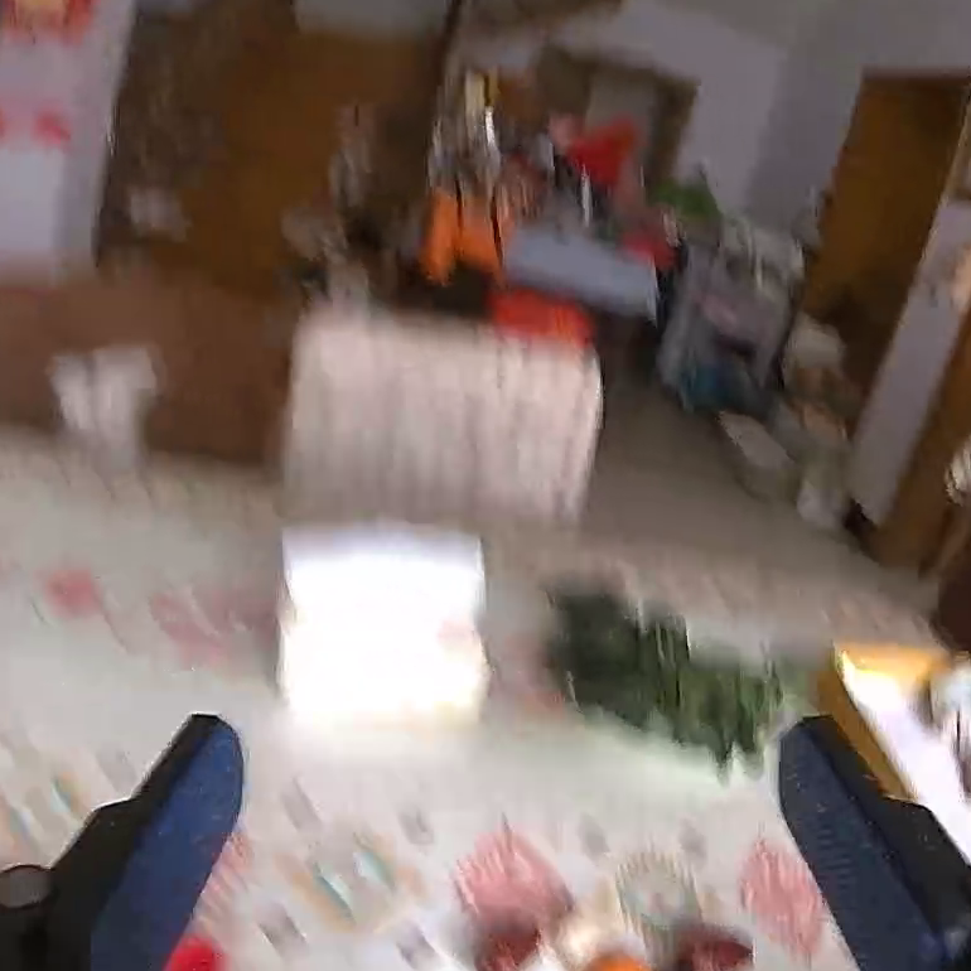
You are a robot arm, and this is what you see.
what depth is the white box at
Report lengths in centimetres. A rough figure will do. I'd estimate 51 cm.
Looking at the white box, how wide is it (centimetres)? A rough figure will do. Just about 14 cm.
